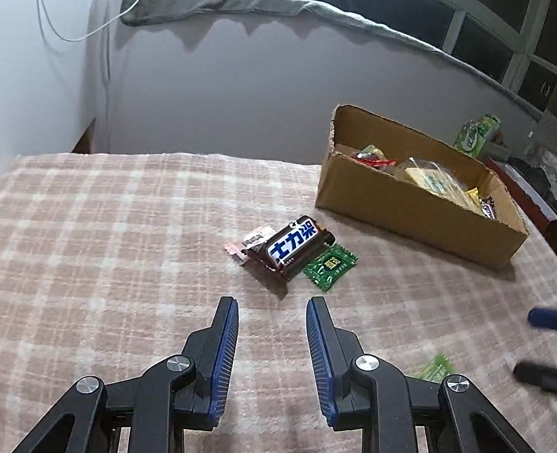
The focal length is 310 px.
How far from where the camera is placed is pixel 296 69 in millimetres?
660

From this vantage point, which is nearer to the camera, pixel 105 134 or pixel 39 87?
pixel 39 87

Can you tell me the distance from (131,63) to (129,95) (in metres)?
0.083

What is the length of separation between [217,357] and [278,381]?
0.103 metres

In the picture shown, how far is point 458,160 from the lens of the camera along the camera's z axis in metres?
0.390

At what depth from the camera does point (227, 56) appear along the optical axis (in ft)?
1.997

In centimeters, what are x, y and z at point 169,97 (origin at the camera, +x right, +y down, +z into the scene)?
(-25.7, -30.5, 64.4)

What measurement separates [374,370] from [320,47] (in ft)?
2.400

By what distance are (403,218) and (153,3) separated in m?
0.632

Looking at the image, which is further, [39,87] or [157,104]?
[157,104]

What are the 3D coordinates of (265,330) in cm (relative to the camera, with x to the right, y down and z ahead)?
(-0.8, 7.0, 19.6)

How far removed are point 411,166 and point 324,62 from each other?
0.455 metres

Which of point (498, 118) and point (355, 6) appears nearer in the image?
point (498, 118)

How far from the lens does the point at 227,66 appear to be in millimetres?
624

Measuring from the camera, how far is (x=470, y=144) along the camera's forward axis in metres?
0.851

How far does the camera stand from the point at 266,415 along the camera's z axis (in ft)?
0.493

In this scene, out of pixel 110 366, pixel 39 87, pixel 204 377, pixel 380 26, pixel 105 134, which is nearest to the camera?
pixel 204 377

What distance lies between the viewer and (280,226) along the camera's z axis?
27.5 cm

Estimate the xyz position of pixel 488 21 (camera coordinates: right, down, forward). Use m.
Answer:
(1.321, -1.275, 1.227)

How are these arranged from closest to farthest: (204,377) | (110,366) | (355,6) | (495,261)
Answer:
1. (204,377)
2. (110,366)
3. (495,261)
4. (355,6)

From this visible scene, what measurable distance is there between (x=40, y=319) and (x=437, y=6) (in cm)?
195.6

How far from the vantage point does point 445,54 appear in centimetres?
68.0

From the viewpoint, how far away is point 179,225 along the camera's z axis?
0.247 meters
